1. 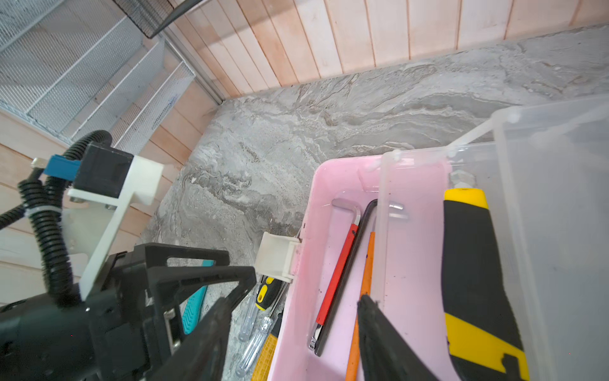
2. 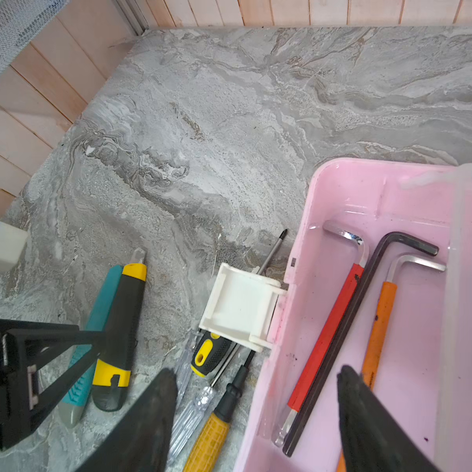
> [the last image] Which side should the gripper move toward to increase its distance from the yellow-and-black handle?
right
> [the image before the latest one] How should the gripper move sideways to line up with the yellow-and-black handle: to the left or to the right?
right
